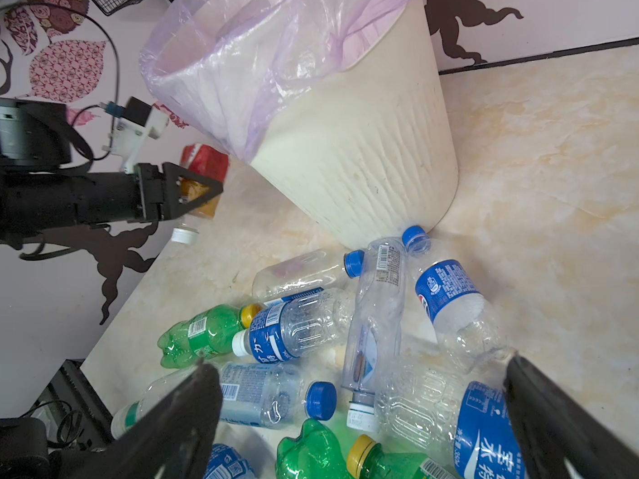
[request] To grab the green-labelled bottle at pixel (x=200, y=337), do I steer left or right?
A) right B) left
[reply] B
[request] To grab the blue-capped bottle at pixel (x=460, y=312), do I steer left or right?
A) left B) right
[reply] B
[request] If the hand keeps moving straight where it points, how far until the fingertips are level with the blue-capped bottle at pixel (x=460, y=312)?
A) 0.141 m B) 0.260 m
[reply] A
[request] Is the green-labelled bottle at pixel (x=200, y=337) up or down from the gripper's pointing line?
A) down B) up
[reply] A
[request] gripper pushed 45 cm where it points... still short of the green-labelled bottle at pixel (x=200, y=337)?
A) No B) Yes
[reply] A
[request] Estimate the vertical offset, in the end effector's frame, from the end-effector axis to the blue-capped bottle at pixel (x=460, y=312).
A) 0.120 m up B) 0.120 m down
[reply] B
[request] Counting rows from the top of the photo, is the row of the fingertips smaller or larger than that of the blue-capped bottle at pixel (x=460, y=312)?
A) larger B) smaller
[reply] A
